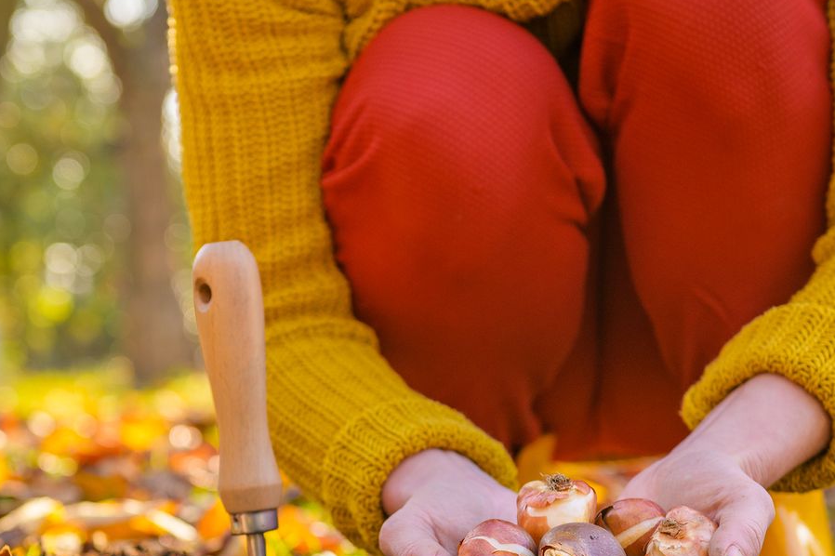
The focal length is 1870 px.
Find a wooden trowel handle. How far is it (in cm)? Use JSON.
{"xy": [236, 372], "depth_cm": 87.2}
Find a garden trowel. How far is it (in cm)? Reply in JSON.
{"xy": [254, 504], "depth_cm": 87.6}
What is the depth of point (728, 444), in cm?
84.4
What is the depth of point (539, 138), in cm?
96.2
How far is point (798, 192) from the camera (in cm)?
94.8
